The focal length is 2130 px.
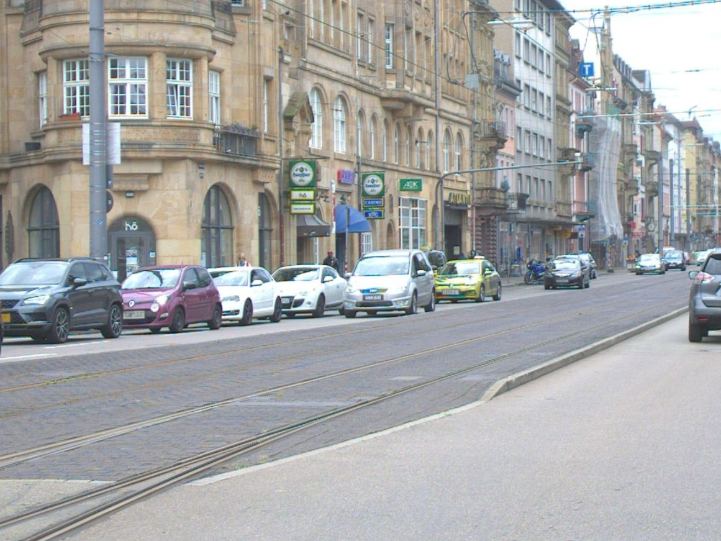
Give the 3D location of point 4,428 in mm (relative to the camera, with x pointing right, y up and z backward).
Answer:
(-3015, -1328, -18030)

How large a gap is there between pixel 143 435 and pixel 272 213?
51.9m

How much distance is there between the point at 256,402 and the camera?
69.3ft

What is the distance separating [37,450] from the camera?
16.5 meters

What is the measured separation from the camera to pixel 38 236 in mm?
67398

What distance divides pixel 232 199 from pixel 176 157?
442 cm

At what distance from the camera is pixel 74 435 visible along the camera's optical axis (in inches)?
686

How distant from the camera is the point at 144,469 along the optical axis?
14558 millimetres

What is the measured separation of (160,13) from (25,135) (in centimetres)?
887

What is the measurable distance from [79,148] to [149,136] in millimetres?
2317

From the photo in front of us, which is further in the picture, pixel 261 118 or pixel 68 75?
pixel 261 118

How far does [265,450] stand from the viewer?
1605 centimetres

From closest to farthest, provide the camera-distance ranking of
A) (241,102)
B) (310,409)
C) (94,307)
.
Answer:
(310,409)
(94,307)
(241,102)

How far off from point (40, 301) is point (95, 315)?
1.39 m

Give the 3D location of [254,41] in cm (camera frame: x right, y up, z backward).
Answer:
(-339, 731, -6849)

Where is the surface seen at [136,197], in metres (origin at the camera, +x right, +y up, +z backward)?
(-6.51, 2.10, -62.06)

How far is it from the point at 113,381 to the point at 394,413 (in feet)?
19.5

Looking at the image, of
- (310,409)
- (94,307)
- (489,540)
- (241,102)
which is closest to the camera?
(489,540)

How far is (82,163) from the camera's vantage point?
206ft

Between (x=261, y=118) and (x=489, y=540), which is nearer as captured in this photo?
(x=489, y=540)

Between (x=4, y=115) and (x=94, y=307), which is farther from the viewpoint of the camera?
(x=4, y=115)

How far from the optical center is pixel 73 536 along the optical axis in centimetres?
1116

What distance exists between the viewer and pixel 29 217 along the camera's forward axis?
225 ft
